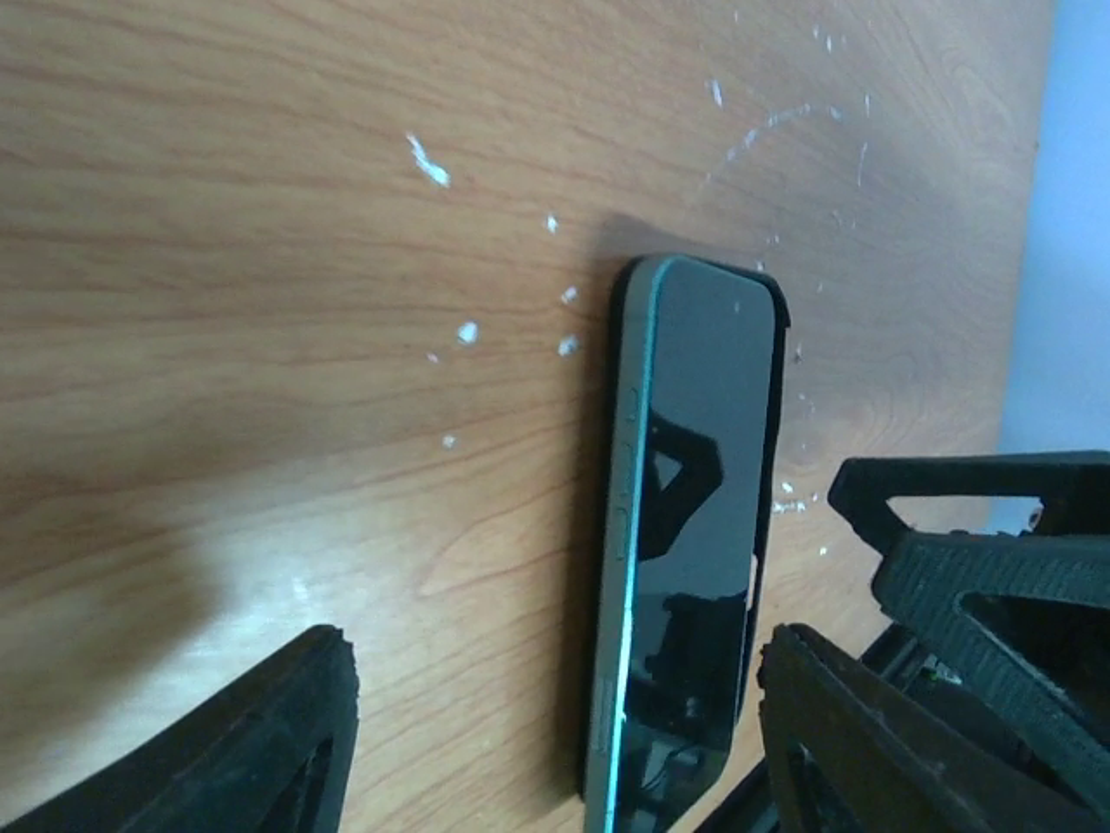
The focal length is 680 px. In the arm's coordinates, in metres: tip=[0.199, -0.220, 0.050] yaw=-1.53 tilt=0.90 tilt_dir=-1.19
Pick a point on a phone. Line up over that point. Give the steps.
Phone: at (699, 328)
Where the gripper would land: (373, 585)
Offset right in the picture: about 0.085 m
Offset up in the picture: about 0.044 m
Picture right, in the arm's axes = (cos(yaw), sin(yaw)) = (cos(-1.53), sin(-1.53)) = (0.041, -0.999)
Picture up, in the arm's axes = (-sin(yaw), cos(yaw)) = (0.999, 0.041)
Move = offset right * picture right + offset up * picture up = 0.085 * (0.041, -0.999) + 0.044 * (0.999, 0.041) = (0.047, -0.083) m
Goal = tip + move = (0.199, -0.220) + (0.047, -0.083) = (0.246, -0.303) m
Distance to move = sqrt(0.047^2 + (-0.083)^2) = 0.095 m
Lined up before moving (within 0.02 m)? 0.095 >= 0.02, so no
